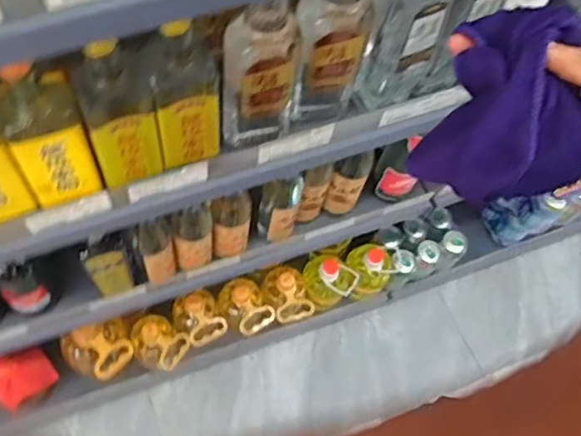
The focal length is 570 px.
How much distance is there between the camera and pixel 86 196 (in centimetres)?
61.1

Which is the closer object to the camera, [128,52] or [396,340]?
[128,52]

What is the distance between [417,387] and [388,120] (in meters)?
0.966

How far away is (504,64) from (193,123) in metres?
0.313

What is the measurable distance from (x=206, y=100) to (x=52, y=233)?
0.240 metres

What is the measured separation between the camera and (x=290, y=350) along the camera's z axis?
1.444m

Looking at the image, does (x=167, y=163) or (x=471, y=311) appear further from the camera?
(x=471, y=311)

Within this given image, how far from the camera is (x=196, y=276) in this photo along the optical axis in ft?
3.080

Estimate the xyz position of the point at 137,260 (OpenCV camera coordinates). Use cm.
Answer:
(-23.5, 6.5, 84.0)

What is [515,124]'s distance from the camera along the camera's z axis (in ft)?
1.309

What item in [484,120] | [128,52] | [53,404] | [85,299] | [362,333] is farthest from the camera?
[362,333]

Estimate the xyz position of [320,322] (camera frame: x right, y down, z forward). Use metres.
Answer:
(0.071, 0.263, 1.433)

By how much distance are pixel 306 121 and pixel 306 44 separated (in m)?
0.123

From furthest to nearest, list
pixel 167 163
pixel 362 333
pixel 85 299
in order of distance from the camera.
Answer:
pixel 362 333 → pixel 85 299 → pixel 167 163

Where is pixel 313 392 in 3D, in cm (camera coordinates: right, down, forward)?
(5.3, 43.5, 141.7)

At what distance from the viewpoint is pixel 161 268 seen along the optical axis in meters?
0.892

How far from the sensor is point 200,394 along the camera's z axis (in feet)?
4.542

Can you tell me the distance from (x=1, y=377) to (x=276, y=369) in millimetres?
673

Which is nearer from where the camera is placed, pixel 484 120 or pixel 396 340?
pixel 484 120

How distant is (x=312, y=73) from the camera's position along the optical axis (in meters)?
0.656

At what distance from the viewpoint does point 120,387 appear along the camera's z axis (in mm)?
1219

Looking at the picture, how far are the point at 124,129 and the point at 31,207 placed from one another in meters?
0.147

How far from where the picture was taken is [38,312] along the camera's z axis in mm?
858
